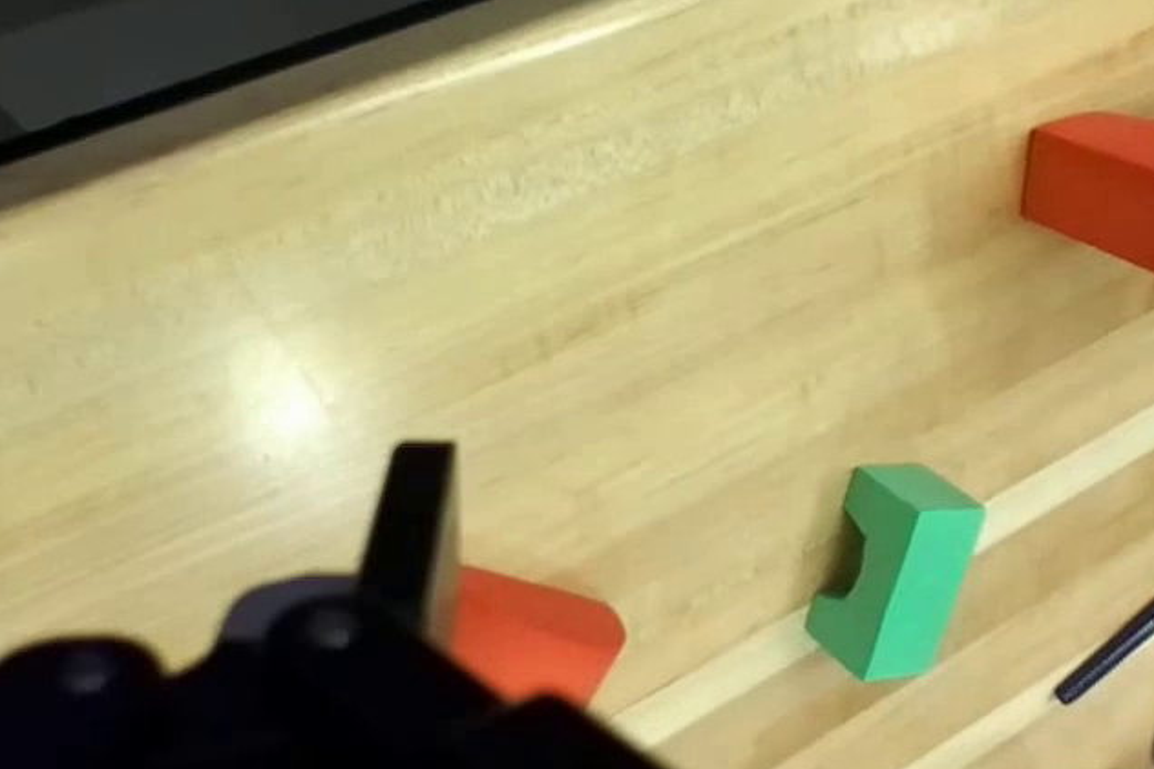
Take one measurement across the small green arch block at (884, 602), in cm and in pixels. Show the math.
Physical size ~ 8.4 cm
Endpoints: (861, 678), (927, 468)
Size in pixels = sqrt((927 - 861)**2 + (678 - 468)**2) = 220 px
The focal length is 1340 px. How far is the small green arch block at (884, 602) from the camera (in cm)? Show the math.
Distance = focal length * physical size / size in pixels = 1340 * 8.4 / 220 = 51.2 cm
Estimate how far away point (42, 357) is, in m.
0.337
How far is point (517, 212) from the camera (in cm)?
38.9
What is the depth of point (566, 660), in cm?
41.7
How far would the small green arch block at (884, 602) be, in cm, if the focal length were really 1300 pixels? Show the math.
Distance = focal length * physical size / size in pixels = 1300 * 8.4 / 220 = 49.6 cm
